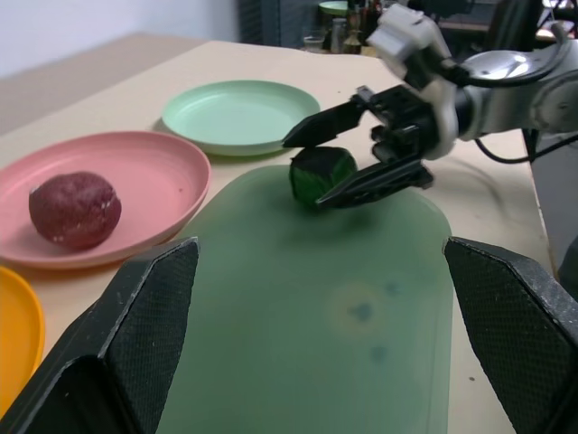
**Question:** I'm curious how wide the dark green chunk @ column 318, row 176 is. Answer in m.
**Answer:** 0.054

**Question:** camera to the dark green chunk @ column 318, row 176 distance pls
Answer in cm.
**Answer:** 28.2

